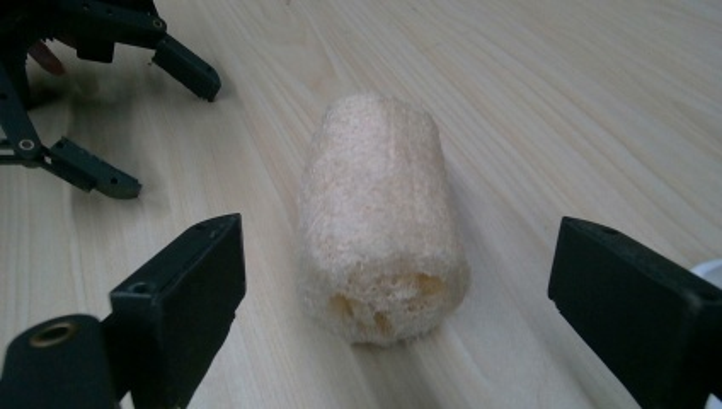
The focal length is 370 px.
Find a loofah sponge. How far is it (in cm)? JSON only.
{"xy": [383, 268], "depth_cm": 11.6}
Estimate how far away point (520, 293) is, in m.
0.164
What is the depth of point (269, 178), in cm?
21.0
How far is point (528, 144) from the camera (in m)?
0.210
